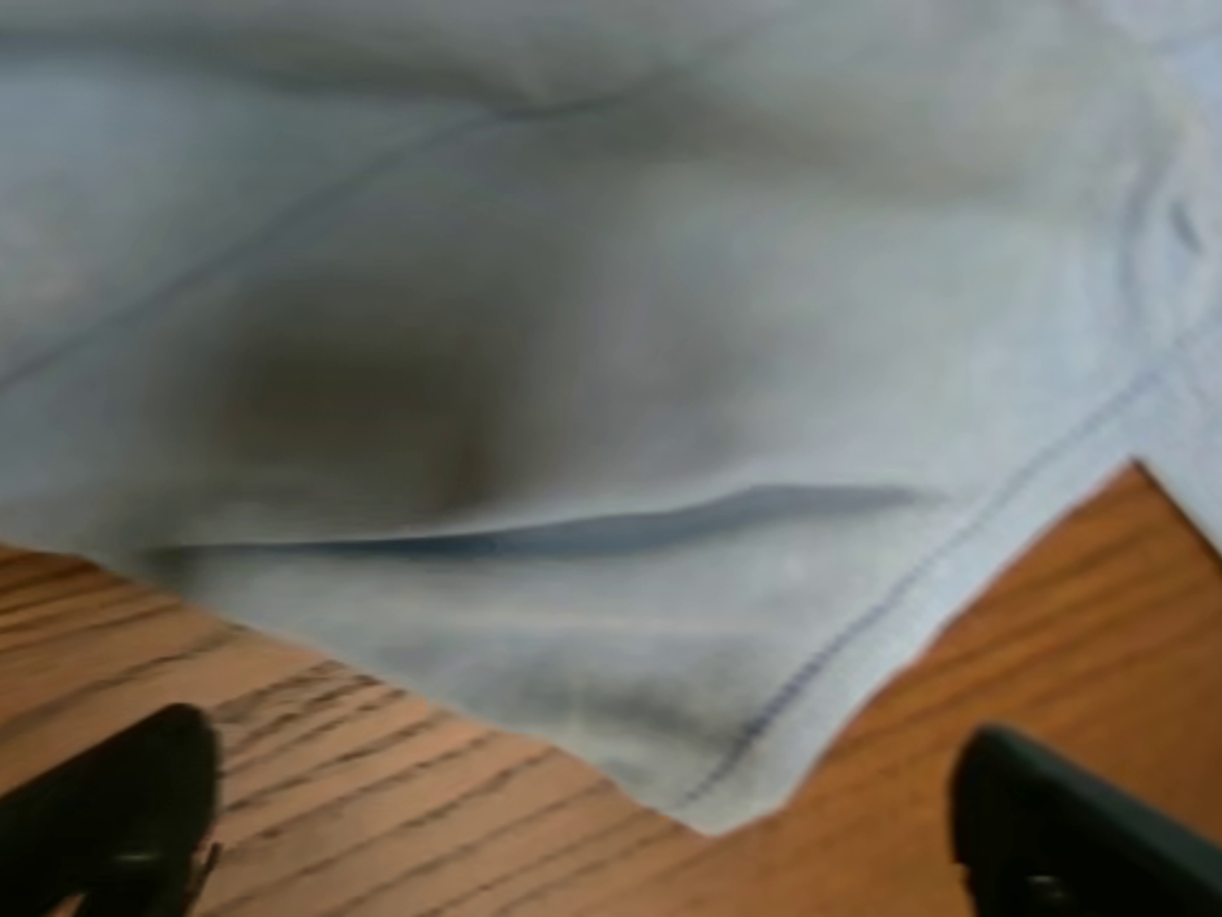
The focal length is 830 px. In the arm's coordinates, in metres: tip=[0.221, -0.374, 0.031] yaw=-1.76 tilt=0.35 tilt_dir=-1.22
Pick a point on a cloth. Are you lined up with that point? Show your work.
Cloth: pixel (563, 342)
Spot straight below the gripper: (511, 613)
Offset right in the image ≈ 0.008 m
Offset up in the image ≈ 0.042 m
Image right, in the arm's axes = (cos(yaw), sin(yaw)) = (cos(-1.76), sin(-1.76)) = (-0.188, -0.982)
Image up, in the arm's axes = (-sin(yaw), cos(yaw)) = (0.982, -0.188)
Move = offset right · image right + offset up · image up = 0.008 · (-0.188, -0.982) + 0.042 · (0.982, -0.188) = (0.040, -0.016) m
New position = tip + move = (0.221, -0.374) + (0.040, -0.016) = (0.261, -0.390) m
Length of the move = √(0.040² + (-0.016)²) = 0.043 m
Lined up (within 0.02 m)? 0.043 ≥ 0.02, so no
